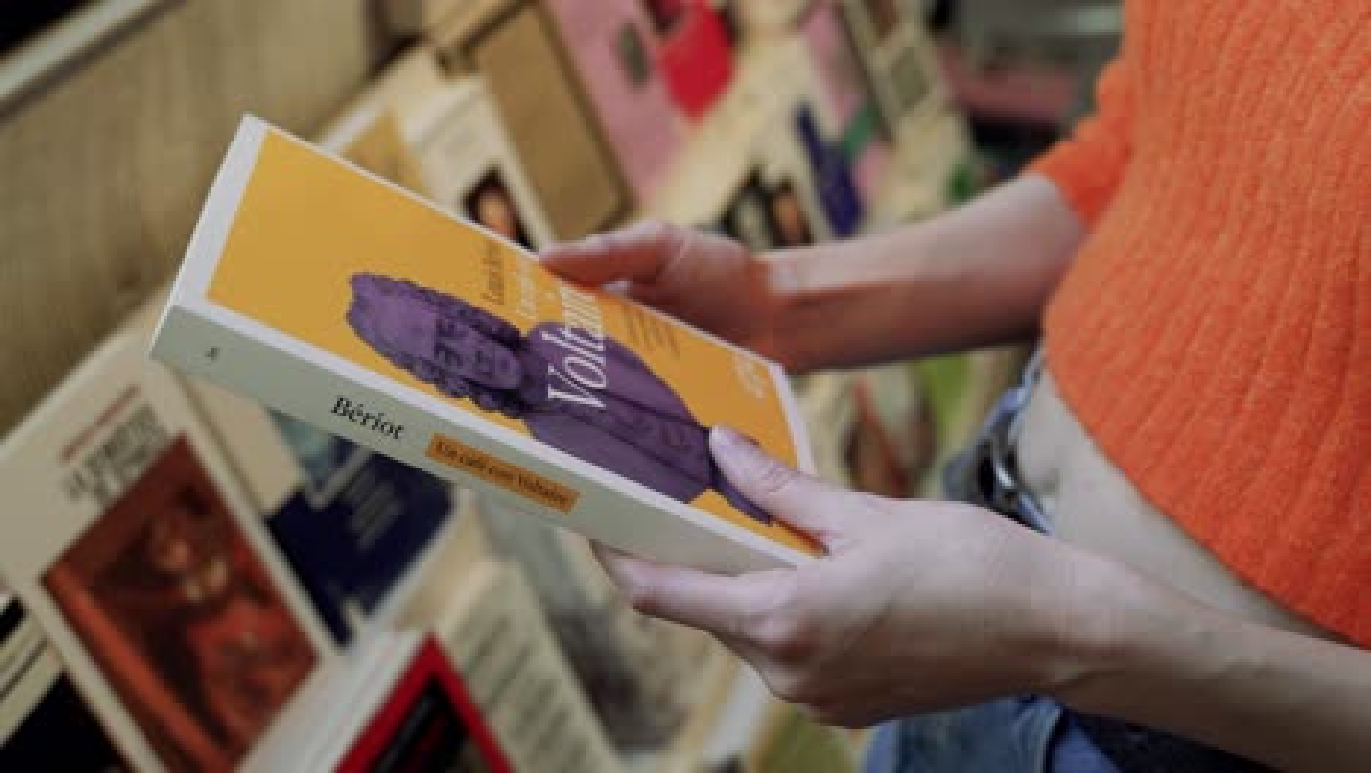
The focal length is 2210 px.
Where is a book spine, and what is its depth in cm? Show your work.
Position in the image: (458, 452)
Endpoints: (159, 335), (798, 563)
Span in pixels = √((798 - 159)² + (563 - 335)²) = 678 px
Physical span ≈ 19.5 cm
Distance from the camera = focal length · physical span / span in pixels = 2210 · 19.5 / 678 = 63.6 cm
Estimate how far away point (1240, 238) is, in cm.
69.2
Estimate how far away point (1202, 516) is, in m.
0.708
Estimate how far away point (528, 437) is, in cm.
64.3
